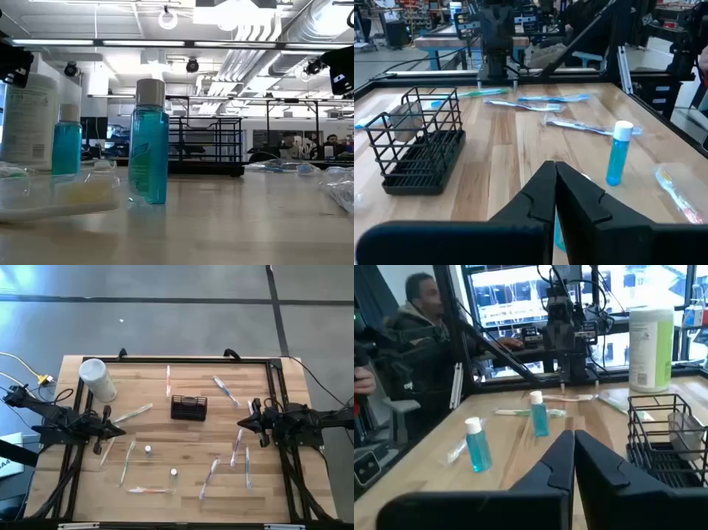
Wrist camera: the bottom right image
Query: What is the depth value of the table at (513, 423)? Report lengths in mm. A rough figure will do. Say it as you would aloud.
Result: Five hundred sixty-one millimetres.
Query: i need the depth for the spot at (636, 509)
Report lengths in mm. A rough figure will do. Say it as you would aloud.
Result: Forty-four millimetres.
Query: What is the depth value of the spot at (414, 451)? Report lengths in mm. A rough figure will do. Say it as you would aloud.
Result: Five hundred four millimetres.
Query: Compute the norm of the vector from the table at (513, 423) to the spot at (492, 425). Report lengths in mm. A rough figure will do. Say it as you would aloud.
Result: Forty-eight millimetres.
